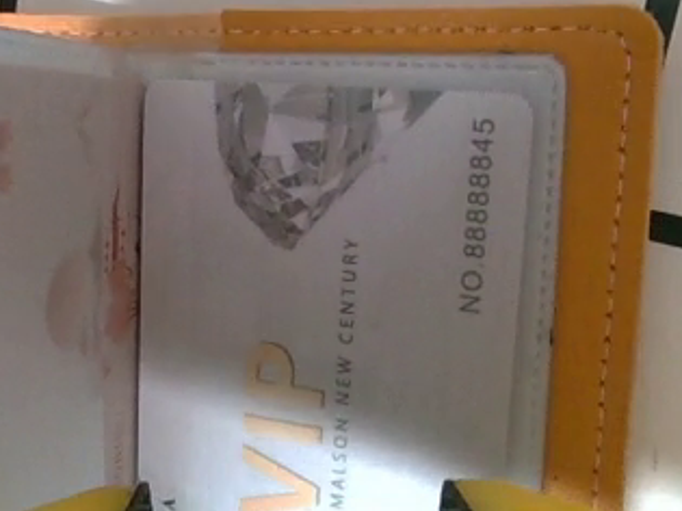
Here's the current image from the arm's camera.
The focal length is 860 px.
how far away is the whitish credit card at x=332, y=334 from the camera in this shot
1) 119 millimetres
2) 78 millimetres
1)
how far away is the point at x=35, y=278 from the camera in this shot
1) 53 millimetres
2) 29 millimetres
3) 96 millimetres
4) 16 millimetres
3)
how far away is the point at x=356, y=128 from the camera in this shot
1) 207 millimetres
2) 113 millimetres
2)
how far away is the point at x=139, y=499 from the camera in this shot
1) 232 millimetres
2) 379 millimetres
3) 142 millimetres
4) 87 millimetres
4)
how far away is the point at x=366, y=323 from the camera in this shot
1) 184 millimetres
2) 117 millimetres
2)
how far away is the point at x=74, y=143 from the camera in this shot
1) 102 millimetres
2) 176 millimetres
1)
